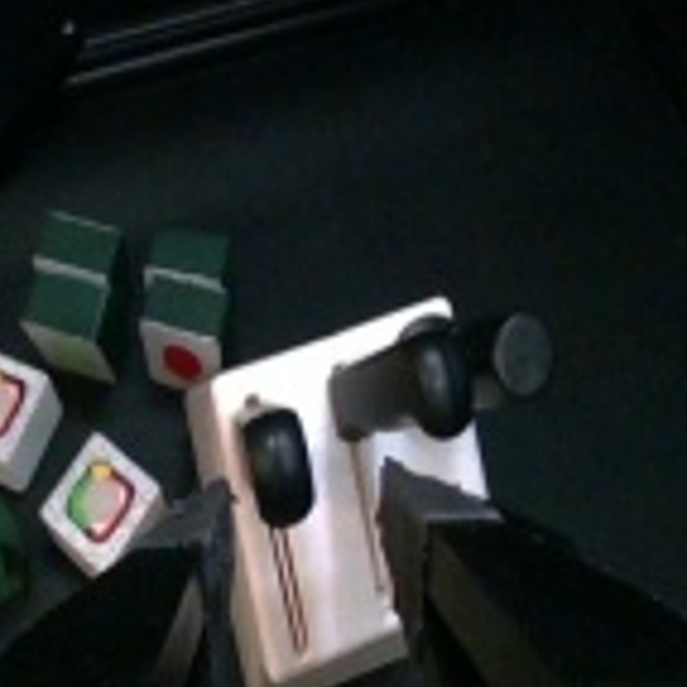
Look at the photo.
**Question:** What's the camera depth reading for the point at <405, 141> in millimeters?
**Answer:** 429 mm

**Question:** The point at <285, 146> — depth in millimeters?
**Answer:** 422 mm

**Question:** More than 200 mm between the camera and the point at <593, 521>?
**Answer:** yes

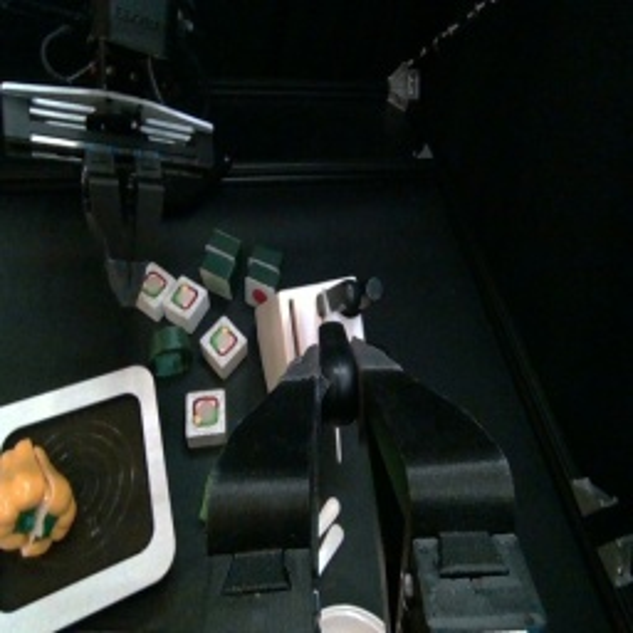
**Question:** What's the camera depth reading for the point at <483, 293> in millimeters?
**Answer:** 525 mm

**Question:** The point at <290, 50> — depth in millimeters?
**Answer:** 670 mm

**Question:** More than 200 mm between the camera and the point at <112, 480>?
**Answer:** yes

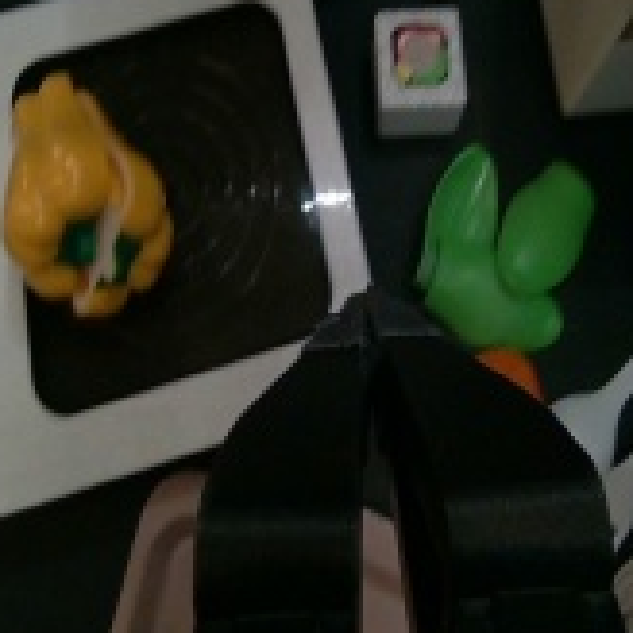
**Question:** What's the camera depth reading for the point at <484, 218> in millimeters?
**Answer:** 251 mm

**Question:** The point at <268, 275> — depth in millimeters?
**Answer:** 228 mm

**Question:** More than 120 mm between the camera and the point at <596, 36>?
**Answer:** yes

